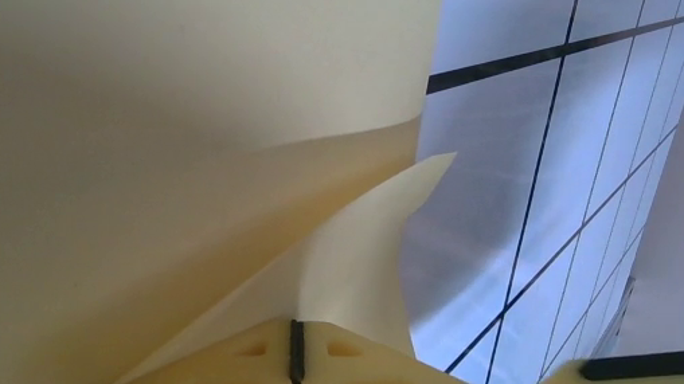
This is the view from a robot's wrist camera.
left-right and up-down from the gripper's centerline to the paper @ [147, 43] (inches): left by 0.7 / up by 2.3
